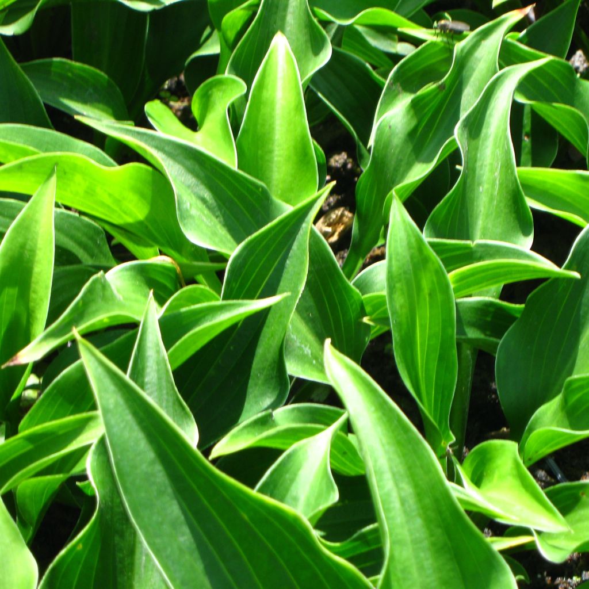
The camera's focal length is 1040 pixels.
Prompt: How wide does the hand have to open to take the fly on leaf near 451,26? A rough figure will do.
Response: A grasp on the fly on leaf near 451,26 requires a jaw opening of about 4 mm.

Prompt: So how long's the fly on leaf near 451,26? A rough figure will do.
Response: Lengthwise, the fly on leaf near 451,26 comes in at around 13 mm.

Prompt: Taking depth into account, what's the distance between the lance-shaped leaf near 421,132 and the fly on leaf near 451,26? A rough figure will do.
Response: distance from the lance-shaped leaf near 421,132 to the fly on leaf near 451,26 is roughly 51 mm

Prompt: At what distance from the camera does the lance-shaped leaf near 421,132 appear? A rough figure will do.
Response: The distance between the lens and the lance-shaped leaf near 421,132 is 327 mm.

